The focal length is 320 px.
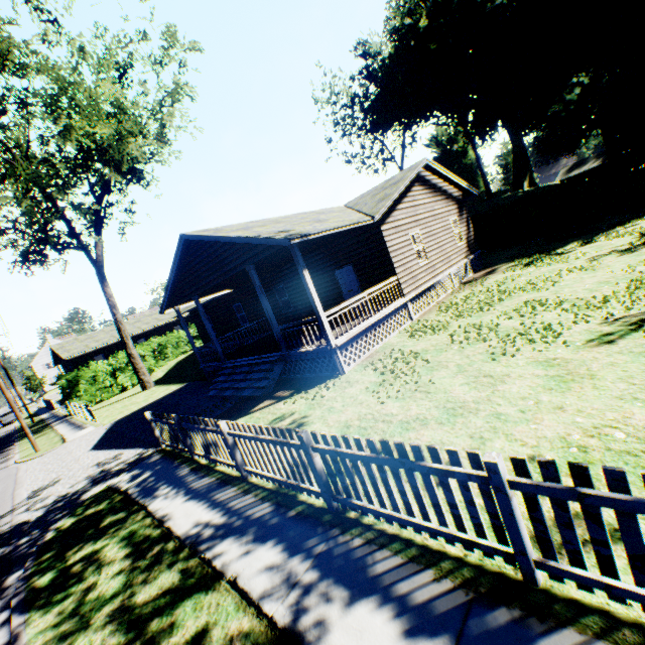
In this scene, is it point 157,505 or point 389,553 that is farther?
point 157,505

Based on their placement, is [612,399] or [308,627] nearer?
[308,627]

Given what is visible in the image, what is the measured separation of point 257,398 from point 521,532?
31.8 feet

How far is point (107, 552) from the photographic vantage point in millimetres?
5637

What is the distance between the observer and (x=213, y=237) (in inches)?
444

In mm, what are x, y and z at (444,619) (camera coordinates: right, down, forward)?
(1057, 2561, 2783)

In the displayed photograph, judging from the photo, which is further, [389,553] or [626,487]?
[389,553]

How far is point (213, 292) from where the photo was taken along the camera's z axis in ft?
57.2

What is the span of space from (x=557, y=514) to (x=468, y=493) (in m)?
0.70

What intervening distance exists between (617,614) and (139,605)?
17.0 feet

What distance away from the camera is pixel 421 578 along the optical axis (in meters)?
3.19

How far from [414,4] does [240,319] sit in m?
39.5

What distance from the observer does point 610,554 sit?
2395mm

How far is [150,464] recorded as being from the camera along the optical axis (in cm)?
899

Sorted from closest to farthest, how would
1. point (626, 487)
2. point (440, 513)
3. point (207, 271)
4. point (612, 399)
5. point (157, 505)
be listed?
point (626, 487) → point (440, 513) → point (612, 399) → point (157, 505) → point (207, 271)

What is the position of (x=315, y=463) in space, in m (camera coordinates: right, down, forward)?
(-0.09, 1.96, 4.50)

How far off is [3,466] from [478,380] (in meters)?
23.7

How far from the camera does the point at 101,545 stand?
5926 millimetres

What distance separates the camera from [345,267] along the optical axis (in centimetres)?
1512

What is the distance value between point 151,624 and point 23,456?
19472 millimetres

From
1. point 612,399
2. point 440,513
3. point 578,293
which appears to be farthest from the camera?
point 578,293

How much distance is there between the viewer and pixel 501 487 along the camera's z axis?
8.81 feet

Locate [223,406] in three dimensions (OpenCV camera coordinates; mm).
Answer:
(-3739, 3170, 12148)
